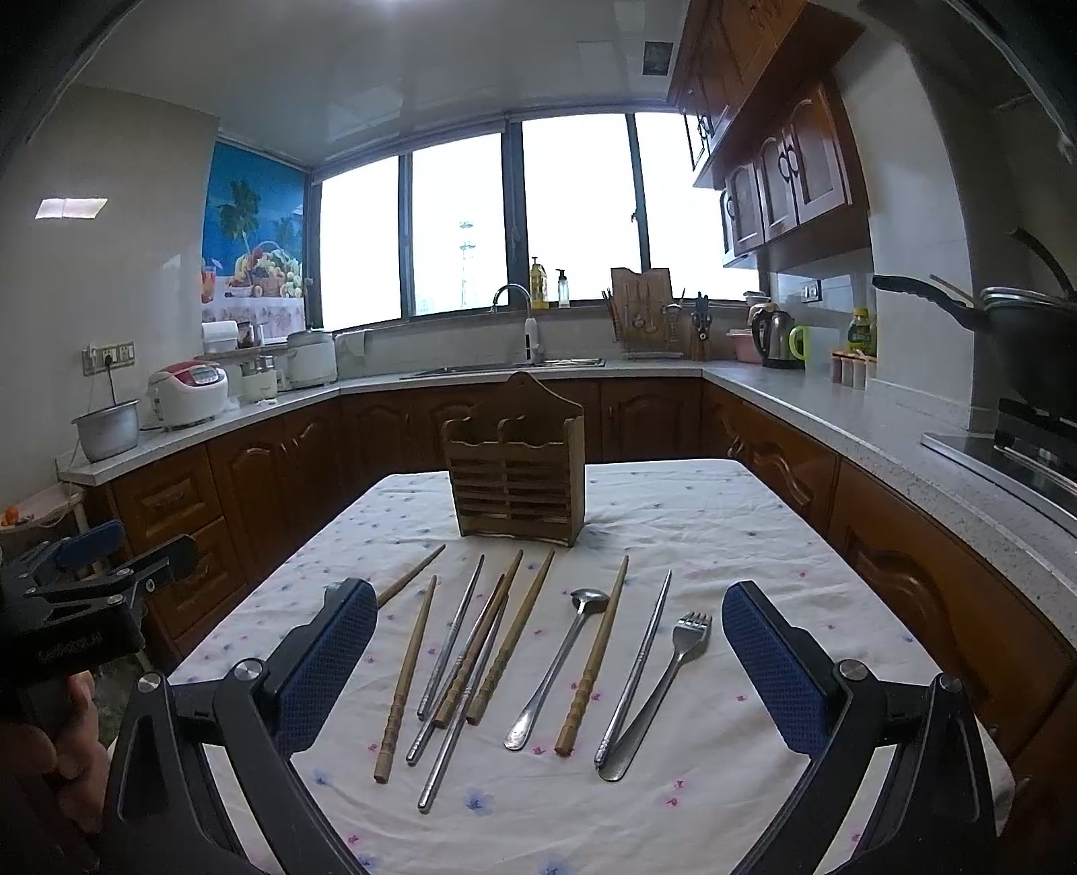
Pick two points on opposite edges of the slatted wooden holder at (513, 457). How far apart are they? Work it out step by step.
Real size ≈ 18.9 cm
Opposite edges: (512, 375), (514, 536)
Apparent size = √((514 − 512)² + (536 − 375)²) = 161 px
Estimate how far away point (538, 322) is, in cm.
191.2
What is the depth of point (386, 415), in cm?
156.9
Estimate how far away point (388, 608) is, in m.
0.349
